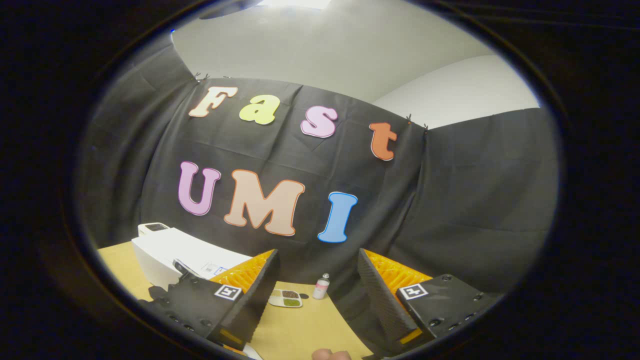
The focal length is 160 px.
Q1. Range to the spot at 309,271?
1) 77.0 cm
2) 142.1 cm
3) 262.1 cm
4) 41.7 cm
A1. 1) 77.0 cm

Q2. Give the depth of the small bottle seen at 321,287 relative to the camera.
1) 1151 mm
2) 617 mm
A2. 2) 617 mm

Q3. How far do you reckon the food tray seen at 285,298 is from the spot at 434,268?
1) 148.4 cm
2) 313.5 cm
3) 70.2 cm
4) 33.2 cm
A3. 3) 70.2 cm

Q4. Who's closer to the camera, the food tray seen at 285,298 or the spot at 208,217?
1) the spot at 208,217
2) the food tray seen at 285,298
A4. 2) the food tray seen at 285,298

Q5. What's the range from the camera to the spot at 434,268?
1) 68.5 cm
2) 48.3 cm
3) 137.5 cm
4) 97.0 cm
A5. 2) 48.3 cm

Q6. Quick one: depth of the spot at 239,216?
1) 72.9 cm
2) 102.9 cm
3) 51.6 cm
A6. 1) 72.9 cm

